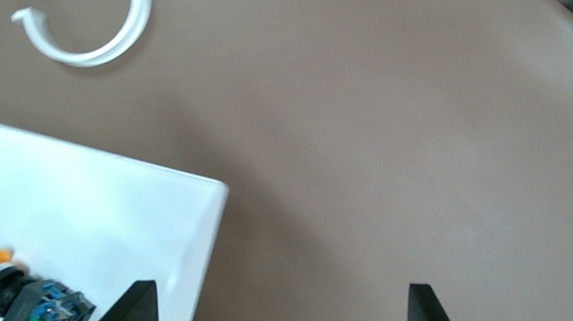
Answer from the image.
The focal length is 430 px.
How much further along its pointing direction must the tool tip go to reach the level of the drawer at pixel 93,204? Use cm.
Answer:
I'd say 15.1 centimetres.
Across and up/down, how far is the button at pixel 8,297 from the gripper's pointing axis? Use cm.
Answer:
Go 18.8 centimetres left and 5.6 centimetres down.
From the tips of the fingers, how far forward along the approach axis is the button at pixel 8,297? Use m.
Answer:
The button at pixel 8,297 is 0.108 metres ahead.
